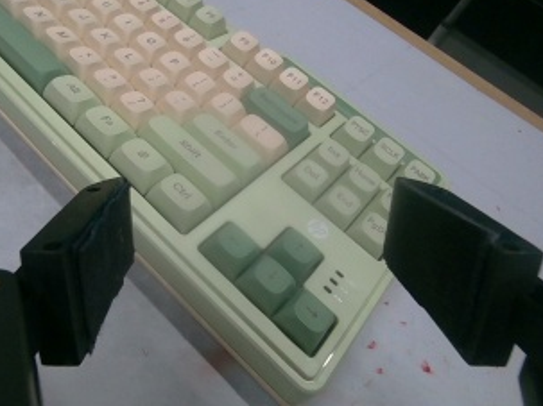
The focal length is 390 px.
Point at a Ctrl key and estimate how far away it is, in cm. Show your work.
Pixel: (174, 195)
Opposite edges: (159, 182), (198, 221)
Apparent span = √((198 - 159)² + (221 - 182)²) = 55 px
True span ≈ 2.2 cm
Distance = focal length · true span / apparent span = 390 · 2.2 / 55 = 15.6 cm
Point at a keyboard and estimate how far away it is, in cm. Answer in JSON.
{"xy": [149, 95], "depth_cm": 18.9}
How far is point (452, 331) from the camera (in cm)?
7.8
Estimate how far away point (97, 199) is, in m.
0.09
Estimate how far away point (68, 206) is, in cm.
8.3
